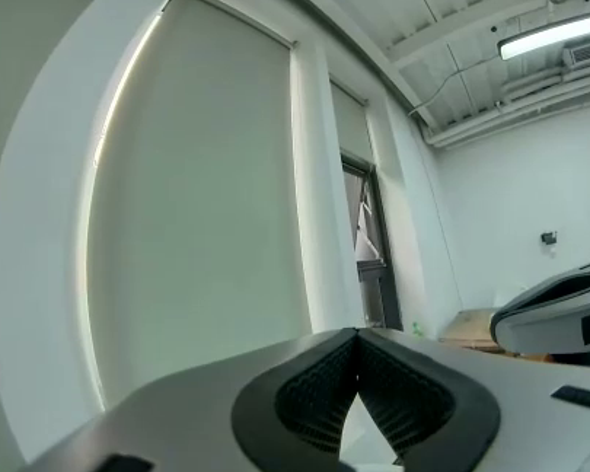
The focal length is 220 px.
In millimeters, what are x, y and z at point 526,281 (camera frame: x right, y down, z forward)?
(2446, 567, 1530)

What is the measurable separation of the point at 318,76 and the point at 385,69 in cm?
90.6

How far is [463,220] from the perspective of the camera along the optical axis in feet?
6.834

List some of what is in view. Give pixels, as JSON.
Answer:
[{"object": "lit ceiling lamp", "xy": [557, 32]}]

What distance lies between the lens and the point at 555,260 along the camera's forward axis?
4.238 ft

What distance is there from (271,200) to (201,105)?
47.5cm

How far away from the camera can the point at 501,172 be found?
1.745 m

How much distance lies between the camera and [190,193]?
29.03 inches

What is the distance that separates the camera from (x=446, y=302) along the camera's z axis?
149.3 cm

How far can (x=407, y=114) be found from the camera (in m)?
1.918

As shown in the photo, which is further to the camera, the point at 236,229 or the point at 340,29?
the point at 340,29

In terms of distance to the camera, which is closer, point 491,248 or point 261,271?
point 261,271

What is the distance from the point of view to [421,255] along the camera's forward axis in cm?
134.9

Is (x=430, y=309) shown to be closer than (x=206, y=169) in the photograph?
No

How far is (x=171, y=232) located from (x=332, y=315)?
64.1 cm

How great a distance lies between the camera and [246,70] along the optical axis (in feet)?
3.099

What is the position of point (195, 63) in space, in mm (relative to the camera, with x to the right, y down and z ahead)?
(-463, -711, 789)

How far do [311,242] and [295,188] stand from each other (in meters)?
0.265
